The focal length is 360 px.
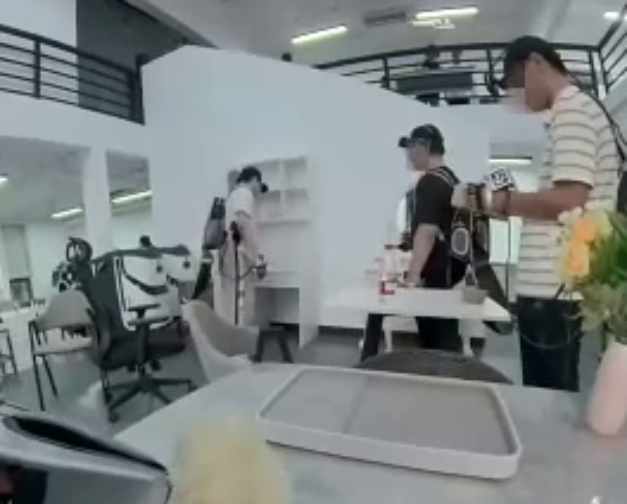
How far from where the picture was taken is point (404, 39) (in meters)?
5.419

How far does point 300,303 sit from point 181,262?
1.410 meters

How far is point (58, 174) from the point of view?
13.253 feet

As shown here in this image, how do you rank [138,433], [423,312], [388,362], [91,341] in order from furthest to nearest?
1. [91,341]
2. [423,312]
3. [388,362]
4. [138,433]

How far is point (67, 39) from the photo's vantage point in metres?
3.604

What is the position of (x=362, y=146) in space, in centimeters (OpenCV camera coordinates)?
(50.7, -107.8, 381.3)

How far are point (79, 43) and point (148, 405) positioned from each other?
450.4 centimetres

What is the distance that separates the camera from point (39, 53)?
3.181m

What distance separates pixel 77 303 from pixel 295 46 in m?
5.405

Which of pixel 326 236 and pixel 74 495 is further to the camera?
pixel 326 236

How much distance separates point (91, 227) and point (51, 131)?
1.159m

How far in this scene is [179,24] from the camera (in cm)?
508.1

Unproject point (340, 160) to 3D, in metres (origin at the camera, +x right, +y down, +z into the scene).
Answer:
(0.292, -0.943, 3.850)

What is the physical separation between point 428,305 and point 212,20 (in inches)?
231.63

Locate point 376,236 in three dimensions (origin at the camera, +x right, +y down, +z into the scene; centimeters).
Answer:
(62.8, -16.0, 372.7)

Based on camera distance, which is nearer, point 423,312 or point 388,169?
point 423,312

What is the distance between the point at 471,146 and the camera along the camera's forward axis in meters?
3.595

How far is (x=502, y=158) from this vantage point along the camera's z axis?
472.5 centimetres

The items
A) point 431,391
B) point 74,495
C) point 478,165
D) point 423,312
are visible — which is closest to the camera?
point 74,495

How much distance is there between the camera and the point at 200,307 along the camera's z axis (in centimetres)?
126.8

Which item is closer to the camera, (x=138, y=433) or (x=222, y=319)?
(x=138, y=433)

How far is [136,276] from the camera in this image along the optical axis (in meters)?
3.255

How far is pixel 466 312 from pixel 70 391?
2675mm
